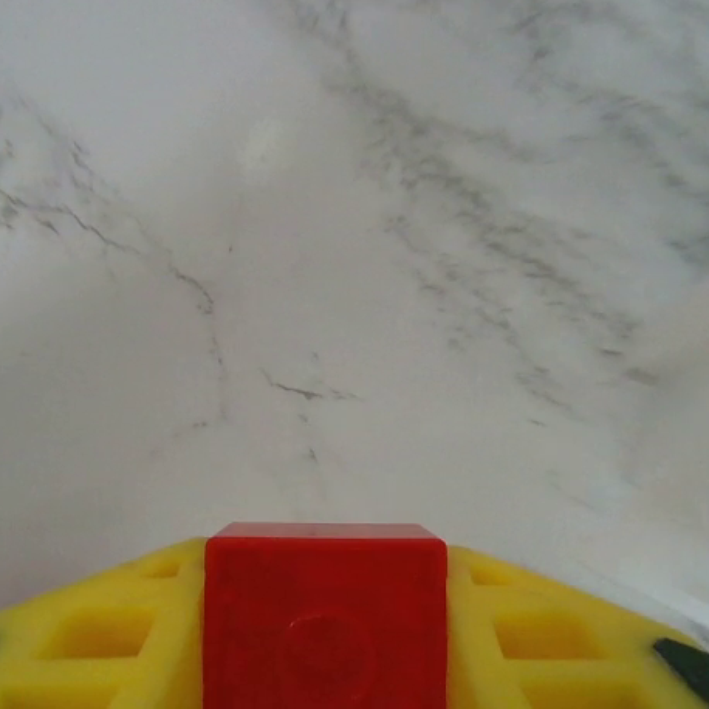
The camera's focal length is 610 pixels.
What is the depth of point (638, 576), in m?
0.147
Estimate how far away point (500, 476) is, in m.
0.155
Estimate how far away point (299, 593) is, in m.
0.069
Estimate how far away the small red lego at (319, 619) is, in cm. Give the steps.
Actual span ≈ 2.8 cm
Edge pixels: (205, 619), (445, 619)
Span in the image = 445 - 205 = 240 px
Depth = focal length · actual span / span in the image = 610 · 2.8 / 240 = 7.1 cm
